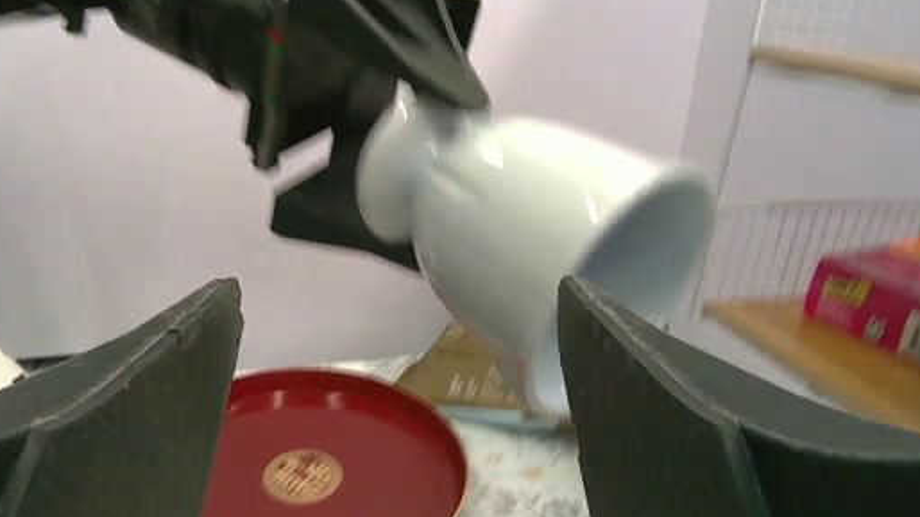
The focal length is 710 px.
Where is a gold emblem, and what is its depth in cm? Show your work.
Location: (301, 476)
Edges: (264, 476), (340, 476)
Size in the image = 340 − 264 = 76 px
Physical size ≈ 7.0 cm
Depth = focal length × physical size ÷ size in the image = 710 × 7.0 ÷ 76 = 65.4 cm
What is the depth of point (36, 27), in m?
0.691
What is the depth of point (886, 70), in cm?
33.9
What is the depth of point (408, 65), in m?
0.239
